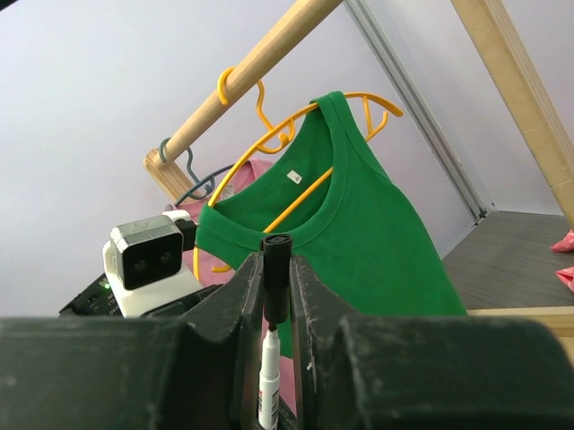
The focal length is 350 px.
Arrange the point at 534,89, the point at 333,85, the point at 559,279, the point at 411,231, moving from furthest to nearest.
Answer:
the point at 333,85, the point at 559,279, the point at 411,231, the point at 534,89

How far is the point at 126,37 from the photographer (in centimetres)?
66.6

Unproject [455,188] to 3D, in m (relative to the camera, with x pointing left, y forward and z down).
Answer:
(-0.448, 0.908, -0.079)

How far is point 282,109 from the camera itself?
764mm

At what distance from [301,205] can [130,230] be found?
0.256 metres

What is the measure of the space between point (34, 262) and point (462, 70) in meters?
0.909

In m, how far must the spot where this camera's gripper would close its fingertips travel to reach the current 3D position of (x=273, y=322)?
0.027

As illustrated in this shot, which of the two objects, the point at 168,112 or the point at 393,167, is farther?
the point at 393,167

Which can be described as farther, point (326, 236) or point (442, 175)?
point (442, 175)

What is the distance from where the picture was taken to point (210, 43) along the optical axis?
709mm

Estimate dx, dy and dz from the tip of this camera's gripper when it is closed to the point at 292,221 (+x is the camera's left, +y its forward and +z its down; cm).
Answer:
(-1.6, 29.6, -1.5)

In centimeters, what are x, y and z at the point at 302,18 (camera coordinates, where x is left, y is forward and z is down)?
(-1.8, 31.0, -17.8)

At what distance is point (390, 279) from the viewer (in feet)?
1.615

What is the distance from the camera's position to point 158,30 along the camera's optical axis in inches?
26.78

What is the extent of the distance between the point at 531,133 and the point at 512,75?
0.152 ft

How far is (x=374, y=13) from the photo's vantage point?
0.776m

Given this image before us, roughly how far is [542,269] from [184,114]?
73.7 centimetres

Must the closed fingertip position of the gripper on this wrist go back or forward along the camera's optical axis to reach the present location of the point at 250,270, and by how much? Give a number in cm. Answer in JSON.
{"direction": "back", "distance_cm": 2.9}

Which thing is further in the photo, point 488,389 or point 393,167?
point 393,167

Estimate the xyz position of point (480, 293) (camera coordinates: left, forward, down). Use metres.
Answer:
(-0.383, 0.675, 0.144)

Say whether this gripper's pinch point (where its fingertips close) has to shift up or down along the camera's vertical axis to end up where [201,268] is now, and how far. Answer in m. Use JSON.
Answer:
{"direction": "down", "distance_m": 0.041}

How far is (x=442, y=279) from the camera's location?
54.1 cm

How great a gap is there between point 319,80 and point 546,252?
57.0 centimetres

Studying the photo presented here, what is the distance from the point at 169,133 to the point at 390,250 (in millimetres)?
483

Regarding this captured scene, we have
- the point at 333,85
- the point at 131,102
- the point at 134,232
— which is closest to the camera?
the point at 134,232

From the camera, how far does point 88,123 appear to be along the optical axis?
0.663m

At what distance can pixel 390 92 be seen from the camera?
82.9 centimetres
